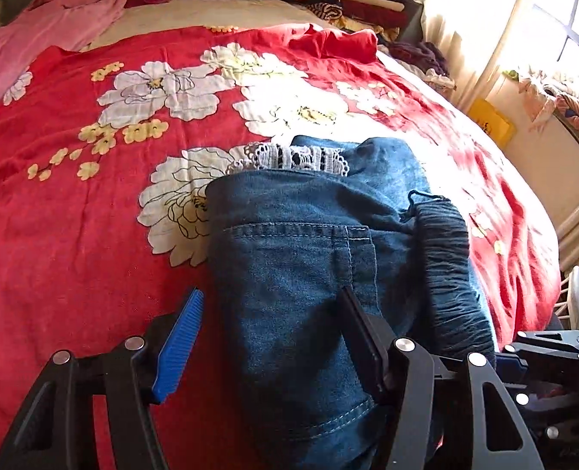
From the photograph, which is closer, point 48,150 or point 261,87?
point 48,150

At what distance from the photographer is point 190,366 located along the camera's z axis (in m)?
0.117

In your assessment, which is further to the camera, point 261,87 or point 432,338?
point 261,87

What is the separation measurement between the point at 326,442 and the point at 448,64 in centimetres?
203.0

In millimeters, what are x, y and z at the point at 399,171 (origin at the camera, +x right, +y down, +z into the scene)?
(90, -51, 196)

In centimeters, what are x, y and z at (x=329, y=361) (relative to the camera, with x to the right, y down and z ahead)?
(1.8, 5.4, 10.2)

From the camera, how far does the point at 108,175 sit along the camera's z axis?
0.173 meters

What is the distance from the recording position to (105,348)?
110mm

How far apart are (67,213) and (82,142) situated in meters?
0.089

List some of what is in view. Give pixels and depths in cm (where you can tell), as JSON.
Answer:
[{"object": "pink blanket", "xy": [11, 49]}, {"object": "red flowered bedspread", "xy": [53, 234], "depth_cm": 13.6}]

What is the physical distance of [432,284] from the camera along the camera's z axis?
0.408ft

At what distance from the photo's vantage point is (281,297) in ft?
0.370

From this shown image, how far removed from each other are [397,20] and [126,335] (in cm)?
208.7

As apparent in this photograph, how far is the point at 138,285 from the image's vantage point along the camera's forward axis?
0.437ft

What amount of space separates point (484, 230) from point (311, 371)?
246 millimetres

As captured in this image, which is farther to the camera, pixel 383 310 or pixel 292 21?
pixel 292 21

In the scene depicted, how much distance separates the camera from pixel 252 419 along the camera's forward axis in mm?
95

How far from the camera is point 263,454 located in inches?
3.55
